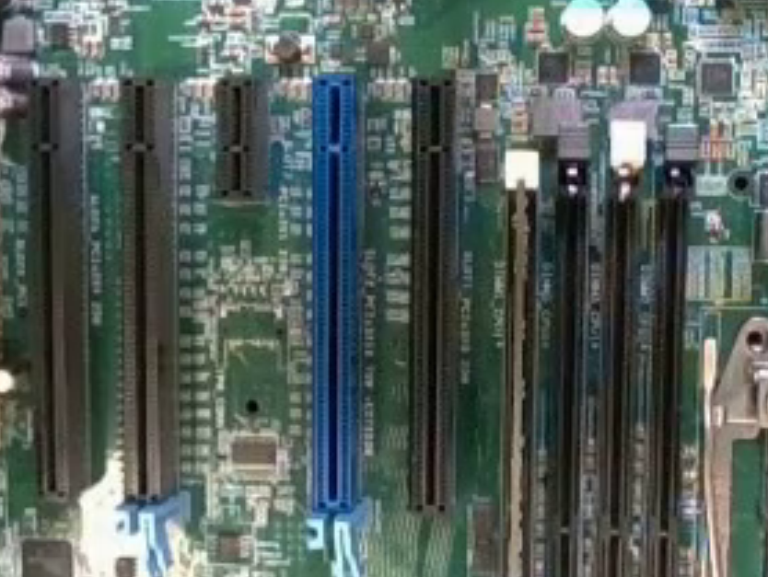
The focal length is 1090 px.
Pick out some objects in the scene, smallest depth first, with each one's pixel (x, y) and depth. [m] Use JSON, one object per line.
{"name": "blue PCIe slot", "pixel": [335, 100], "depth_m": 0.220}
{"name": "black RAM slot", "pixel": [241, 103], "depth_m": 0.222}
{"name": "black PCIe slot", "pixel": [435, 299], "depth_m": 0.224}
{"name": "black PCIe slot", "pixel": [56, 222], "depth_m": 0.226}
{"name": "black PCIe slot", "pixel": [150, 332], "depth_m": 0.226}

